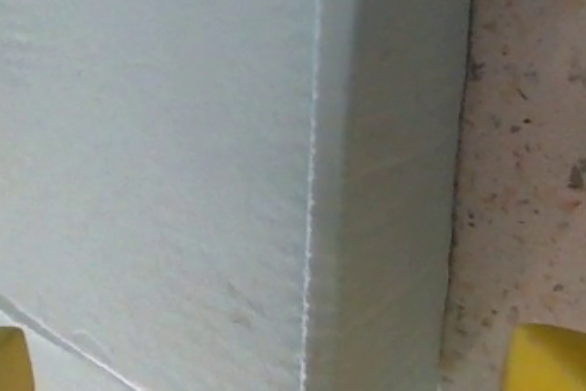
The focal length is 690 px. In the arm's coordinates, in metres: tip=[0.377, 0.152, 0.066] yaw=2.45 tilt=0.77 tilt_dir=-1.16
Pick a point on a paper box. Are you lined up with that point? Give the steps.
Paper box: pixel (189, 74)
Spot straight below the gripper: (343, 314)
Error right in the image ≈ -0.029 m
Error up in the image ≈ 0.036 m
Image right, in the arm's axes = (cos(yaw), sin(yaw)) = (cos(2.45), sin(2.45)) = (-0.770, 0.638)
Image up, in the arm's axes = (-sin(yaw), cos(yaw)) = (-0.638, -0.770)
Move = error right × image right + error up × image up = -0.029 × (-0.770, 0.638) + 0.036 × (-0.638, -0.770) = (-0.001, -0.046) m
Target = tip + move = (0.377, 0.152) + (-0.001, -0.046) = (0.376, 0.106) m
Length of the move = √((-0.001)² + (-0.046)²) = 0.046 m
Lined up (within 0.02 m)? 0.046 ≥ 0.02, so no
